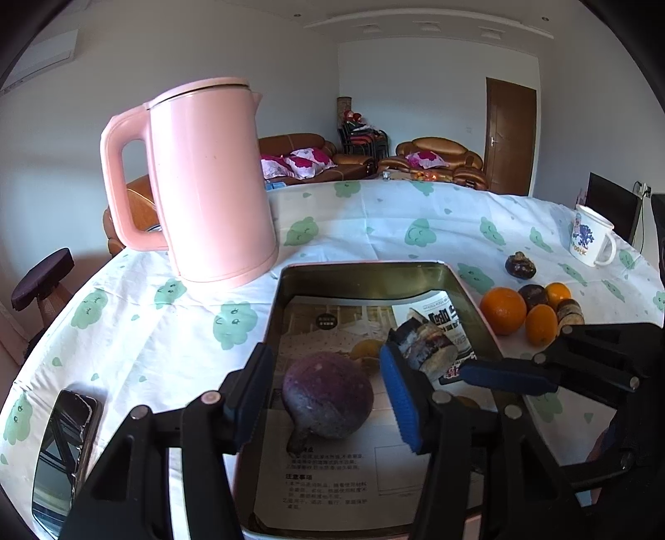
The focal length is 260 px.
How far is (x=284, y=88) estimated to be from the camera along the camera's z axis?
2.694 metres

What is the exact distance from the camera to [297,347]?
0.198 metres

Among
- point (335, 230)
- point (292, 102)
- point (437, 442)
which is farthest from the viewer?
point (292, 102)

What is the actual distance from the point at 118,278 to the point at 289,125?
11.596 feet

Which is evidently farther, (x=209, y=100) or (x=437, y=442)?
(x=209, y=100)

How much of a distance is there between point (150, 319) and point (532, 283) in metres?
0.467

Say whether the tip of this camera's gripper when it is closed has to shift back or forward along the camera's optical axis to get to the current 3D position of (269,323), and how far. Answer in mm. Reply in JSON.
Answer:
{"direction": "forward", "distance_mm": 30}

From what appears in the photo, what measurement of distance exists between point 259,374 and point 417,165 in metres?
3.579

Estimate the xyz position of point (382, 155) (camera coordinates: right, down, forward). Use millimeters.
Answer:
(946, -2135, 3752)

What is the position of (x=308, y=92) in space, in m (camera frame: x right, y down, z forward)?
(-0.258, -2.950, 3.083)

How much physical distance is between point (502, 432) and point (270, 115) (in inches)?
138.89

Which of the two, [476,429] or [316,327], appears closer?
[476,429]

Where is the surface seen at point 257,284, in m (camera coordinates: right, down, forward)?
(-0.077, 0.000, 0.279)

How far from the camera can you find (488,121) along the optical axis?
2.797m

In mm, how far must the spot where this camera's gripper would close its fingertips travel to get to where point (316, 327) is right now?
86

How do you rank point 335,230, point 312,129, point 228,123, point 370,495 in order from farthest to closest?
point 312,129, point 335,230, point 228,123, point 370,495

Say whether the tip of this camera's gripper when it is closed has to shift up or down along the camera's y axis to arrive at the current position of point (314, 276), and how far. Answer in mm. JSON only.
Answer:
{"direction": "up", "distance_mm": 42}

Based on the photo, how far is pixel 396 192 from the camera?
390mm

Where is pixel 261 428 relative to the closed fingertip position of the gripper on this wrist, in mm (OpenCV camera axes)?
(-39, 55, 6)

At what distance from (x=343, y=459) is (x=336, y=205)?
342 millimetres

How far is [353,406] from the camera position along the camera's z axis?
0.101m

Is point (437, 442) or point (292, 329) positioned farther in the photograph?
point (292, 329)

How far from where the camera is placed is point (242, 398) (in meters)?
0.077

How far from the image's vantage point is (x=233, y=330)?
219 millimetres

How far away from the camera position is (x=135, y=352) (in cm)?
19.0

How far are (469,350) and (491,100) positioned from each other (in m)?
4.558

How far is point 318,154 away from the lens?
288.0 cm
